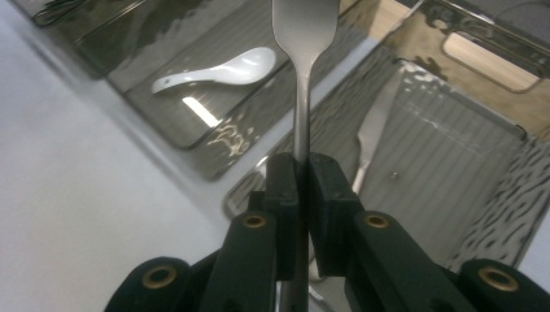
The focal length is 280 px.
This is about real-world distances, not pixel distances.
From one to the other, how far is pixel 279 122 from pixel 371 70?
0.326 feet

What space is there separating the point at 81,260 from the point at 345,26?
12.43 inches

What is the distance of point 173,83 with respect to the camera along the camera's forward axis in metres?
0.292

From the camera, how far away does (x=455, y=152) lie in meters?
0.270

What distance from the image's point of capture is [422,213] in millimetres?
247

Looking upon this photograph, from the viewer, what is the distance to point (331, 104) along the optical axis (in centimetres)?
22.9

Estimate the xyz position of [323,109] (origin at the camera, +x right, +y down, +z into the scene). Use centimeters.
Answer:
(3.9, -3.6, 22.2)

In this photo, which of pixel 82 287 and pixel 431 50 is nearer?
pixel 82 287

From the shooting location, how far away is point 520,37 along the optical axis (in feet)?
0.752

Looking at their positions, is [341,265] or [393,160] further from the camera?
[393,160]

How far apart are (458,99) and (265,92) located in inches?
8.36

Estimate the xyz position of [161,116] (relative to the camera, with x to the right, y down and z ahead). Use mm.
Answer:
(-118, -41, 294)

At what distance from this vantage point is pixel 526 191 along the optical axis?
0.672 feet

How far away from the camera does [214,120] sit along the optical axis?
290 millimetres

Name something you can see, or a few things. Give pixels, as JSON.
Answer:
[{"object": "metal fork", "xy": [302, 78]}]

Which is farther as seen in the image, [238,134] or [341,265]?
[238,134]

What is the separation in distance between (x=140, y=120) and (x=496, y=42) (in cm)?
34.2

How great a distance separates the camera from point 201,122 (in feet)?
0.949
